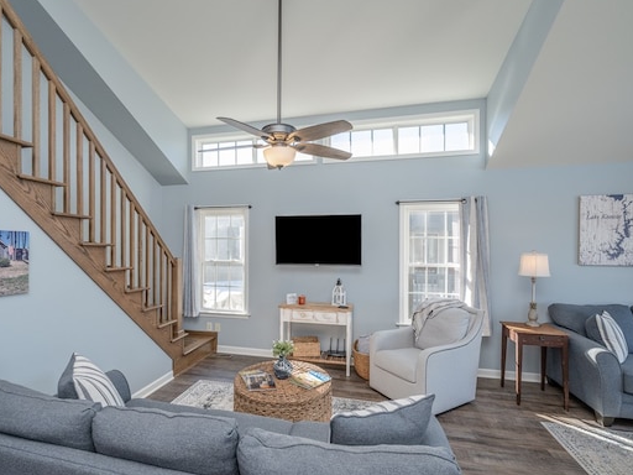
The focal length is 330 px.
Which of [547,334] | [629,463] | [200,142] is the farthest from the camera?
[200,142]

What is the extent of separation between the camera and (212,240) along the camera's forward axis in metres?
4.78

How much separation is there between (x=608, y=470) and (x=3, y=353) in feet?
13.4

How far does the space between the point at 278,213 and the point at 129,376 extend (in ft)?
8.50

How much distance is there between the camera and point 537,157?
12.6 feet

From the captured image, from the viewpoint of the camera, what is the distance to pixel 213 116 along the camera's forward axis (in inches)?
177

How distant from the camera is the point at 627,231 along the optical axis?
12.5 feet

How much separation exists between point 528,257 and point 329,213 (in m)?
2.24

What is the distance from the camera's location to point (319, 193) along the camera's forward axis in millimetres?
4419

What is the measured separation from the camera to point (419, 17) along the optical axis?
2.87 metres

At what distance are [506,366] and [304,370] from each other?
8.60 feet

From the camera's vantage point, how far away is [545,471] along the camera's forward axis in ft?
7.59

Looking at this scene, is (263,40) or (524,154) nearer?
(263,40)

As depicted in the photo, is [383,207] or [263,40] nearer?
[263,40]

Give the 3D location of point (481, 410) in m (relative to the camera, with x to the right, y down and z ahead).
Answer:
(1.54, 1.63, 3.19)

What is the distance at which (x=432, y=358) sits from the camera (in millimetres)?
2958

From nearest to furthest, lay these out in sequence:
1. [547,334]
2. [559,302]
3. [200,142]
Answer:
[547,334]
[559,302]
[200,142]

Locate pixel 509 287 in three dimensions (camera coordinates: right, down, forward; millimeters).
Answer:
(2223, 590, 4000)

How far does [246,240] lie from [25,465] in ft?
11.7

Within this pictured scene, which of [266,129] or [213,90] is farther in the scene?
[213,90]

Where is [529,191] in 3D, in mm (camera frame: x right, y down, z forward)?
(2424, -525, 4009)

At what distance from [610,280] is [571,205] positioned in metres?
0.88

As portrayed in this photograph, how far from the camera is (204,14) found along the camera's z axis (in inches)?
109
